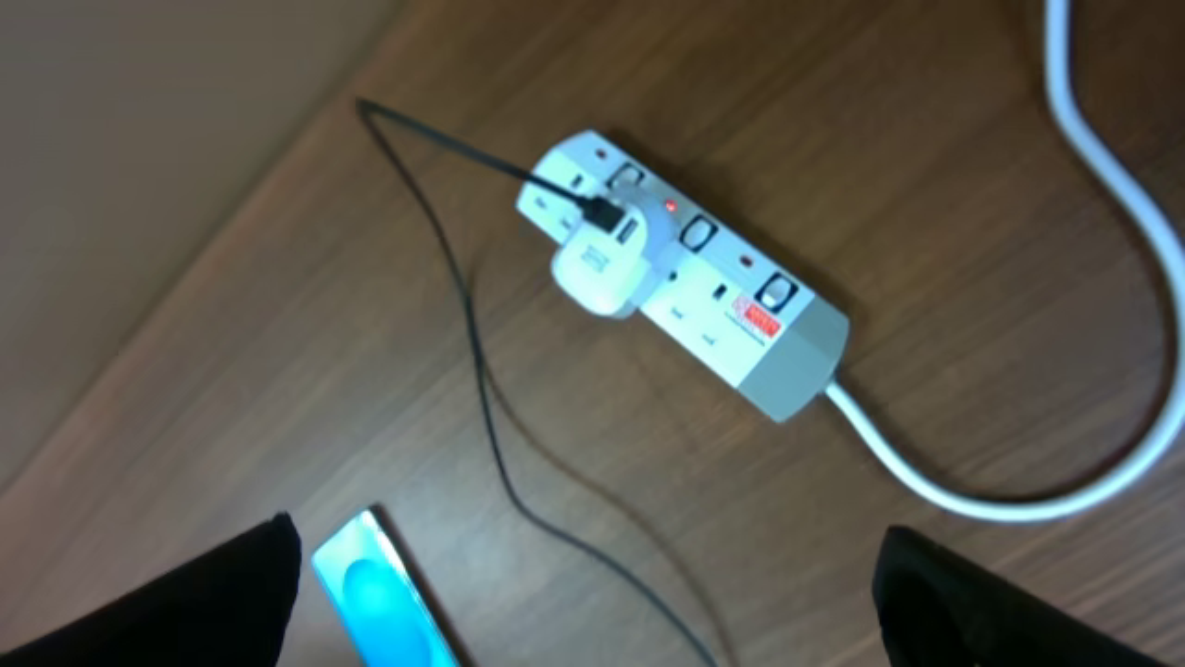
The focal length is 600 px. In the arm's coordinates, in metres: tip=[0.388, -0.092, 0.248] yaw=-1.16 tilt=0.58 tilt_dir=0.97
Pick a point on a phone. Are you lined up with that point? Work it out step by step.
Phone: pixel (367, 577)
Spot straight below the gripper: (740, 419)
Error right in the picture: about -0.256 m
Error up in the picture: about -0.121 m
Picture right, in the arm's axes = (cos(yaw), sin(yaw)) = (cos(-1.16), sin(-1.16)) = (0.399, -0.917)
Picture up, in the arm's axes = (-sin(yaw), cos(yaw)) = (0.917, 0.399)
Move = error right * picture right + error up * picture up = -0.256 * (0.399, -0.917) + (-0.121) * (0.917, 0.399) = (-0.213, 0.186) m
Goal = tip + move = (0.388, -0.092) + (-0.213, 0.186) = (0.175, 0.094) m
Distance to move = sqrt((-0.213)^2 + 0.186^2) = 0.283 m
Lined up (within 0.02 m)? 0.283 >= 0.02, so no
